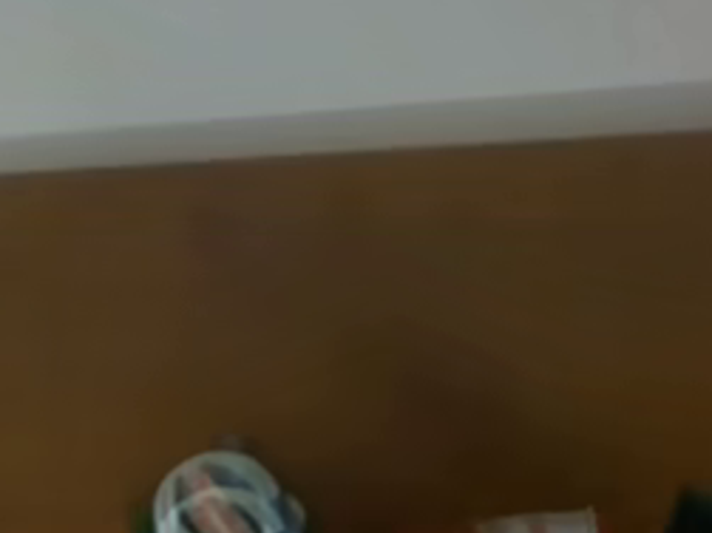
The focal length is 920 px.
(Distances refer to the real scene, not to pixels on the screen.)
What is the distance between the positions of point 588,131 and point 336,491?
1.084 feet

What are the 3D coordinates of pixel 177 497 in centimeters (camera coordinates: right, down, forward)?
(-7.9, 10.2, 40.4)

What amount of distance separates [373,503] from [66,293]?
215mm

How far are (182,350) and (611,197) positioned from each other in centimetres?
28.2

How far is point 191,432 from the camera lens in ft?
1.51

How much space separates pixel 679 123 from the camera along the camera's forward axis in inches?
26.02

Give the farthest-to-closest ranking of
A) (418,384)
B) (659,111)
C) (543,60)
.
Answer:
(659,111), (543,60), (418,384)

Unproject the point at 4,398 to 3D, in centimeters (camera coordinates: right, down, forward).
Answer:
(-18.6, 7.1, 46.9)

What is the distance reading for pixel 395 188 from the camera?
0.60m

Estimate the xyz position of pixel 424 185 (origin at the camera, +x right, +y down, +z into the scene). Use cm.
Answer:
(4.1, -5.2, 60.0)

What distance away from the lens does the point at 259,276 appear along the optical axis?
53.9 centimetres

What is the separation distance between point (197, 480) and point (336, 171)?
0.844 feet

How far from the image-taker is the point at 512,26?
0.60m

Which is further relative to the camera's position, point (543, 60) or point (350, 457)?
point (543, 60)

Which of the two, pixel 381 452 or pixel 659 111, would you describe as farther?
pixel 659 111

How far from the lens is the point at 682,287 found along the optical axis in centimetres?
54.4

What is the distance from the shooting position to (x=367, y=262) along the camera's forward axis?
1.804ft

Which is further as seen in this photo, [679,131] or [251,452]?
[679,131]

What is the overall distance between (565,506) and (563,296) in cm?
13.2

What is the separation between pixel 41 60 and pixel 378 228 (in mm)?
238

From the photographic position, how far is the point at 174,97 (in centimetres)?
59.6

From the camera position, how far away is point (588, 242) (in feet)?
1.86

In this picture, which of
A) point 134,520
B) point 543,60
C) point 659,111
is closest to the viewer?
point 134,520
